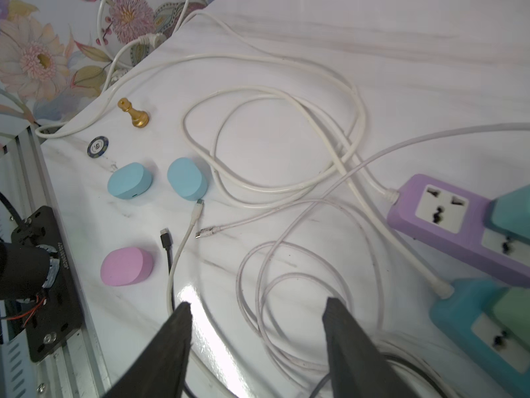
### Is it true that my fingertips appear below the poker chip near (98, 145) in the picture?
yes

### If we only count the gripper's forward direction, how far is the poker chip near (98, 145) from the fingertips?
around 314mm

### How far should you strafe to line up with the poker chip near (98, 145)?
269mm to the left

